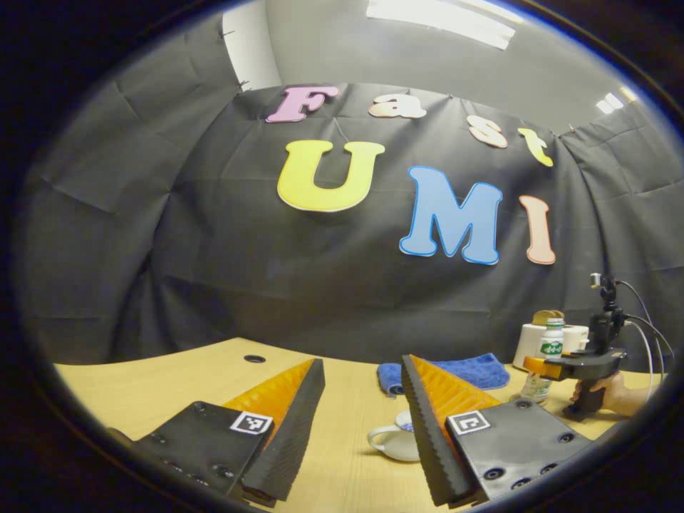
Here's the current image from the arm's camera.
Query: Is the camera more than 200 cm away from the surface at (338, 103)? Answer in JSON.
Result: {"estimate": false}
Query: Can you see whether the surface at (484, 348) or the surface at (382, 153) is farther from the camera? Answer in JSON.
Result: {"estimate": "surface at (382, 153)"}
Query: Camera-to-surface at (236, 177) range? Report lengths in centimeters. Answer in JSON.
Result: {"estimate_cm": 71.4}
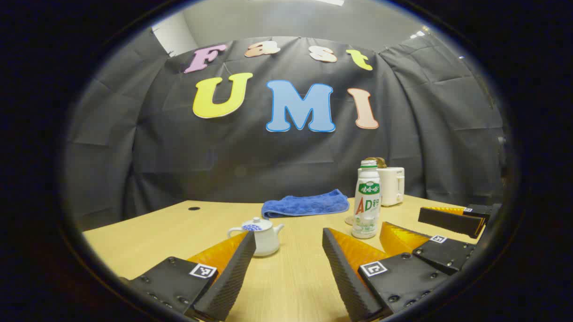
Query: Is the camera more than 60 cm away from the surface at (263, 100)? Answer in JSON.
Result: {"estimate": true}
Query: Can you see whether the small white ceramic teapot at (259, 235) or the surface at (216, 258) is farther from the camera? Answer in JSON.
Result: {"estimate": "small white ceramic teapot at (259, 235)"}
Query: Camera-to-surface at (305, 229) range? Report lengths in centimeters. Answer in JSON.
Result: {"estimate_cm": 39.5}
